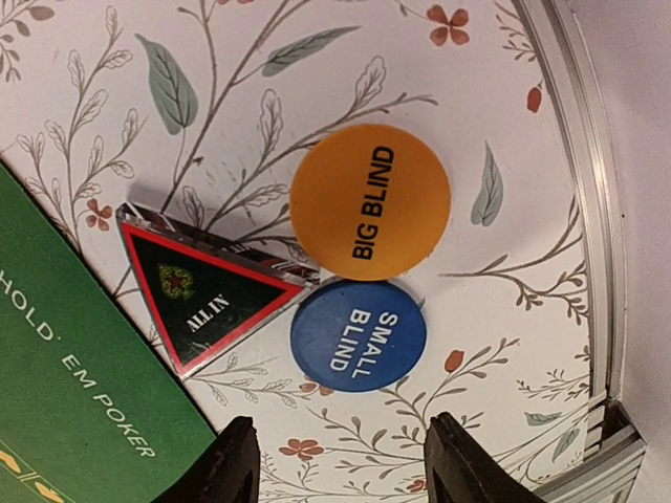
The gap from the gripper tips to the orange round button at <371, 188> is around 7.1 cm.
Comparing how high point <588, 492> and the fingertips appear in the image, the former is lower.
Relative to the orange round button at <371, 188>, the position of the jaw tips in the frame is lower.
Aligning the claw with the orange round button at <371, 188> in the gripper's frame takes 0.9 cm right and 6.0 cm up.
